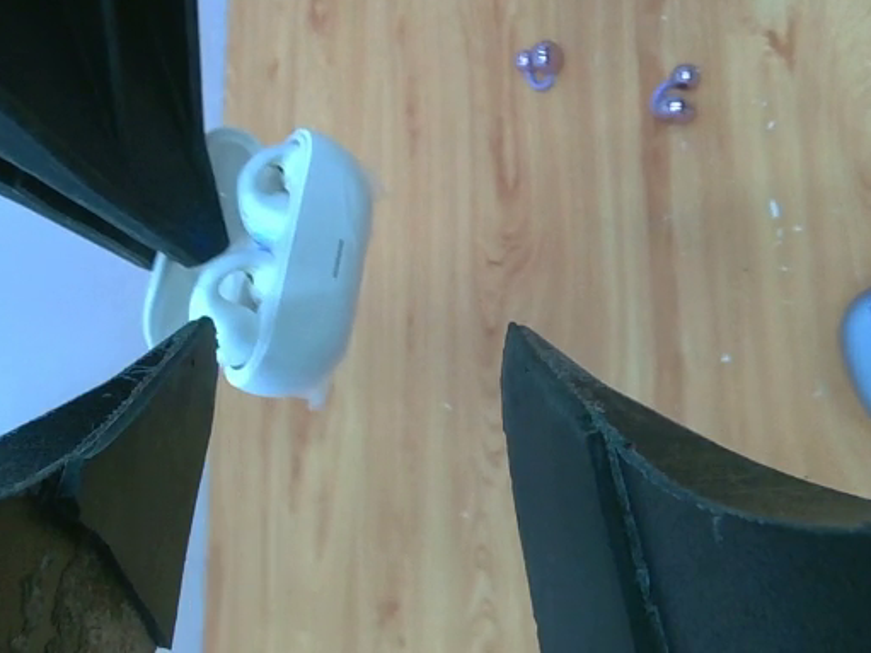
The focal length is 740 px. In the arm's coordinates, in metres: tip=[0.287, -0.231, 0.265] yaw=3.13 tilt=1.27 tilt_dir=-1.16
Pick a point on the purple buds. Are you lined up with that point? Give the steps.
Purple buds: at (541, 62)
Where the gripper would land, going straight down: (842, 359)
Error right in the picture: about -0.131 m
Error up in the picture: about 0.167 m
Picture right, in the arm's axes = (cos(yaw), sin(yaw)) = (cos(3.13), sin(3.13)) = (-1.000, 0.012)
Picture up, in the arm's axes = (-sin(yaw), cos(yaw)) = (-0.012, -1.000)
Move = error right * picture right + error up * picture up = -0.131 * (-1.000, 0.012) + 0.167 * (-0.012, -1.000) = (0.129, -0.169) m
Target = tip + move = (0.287, -0.231) + (0.129, -0.169) = (0.416, -0.400) m
Distance to move = sqrt(0.129^2 + (-0.169)^2) = 0.213 m
Lined up (within 0.02 m)? 0.213 >= 0.02, so no
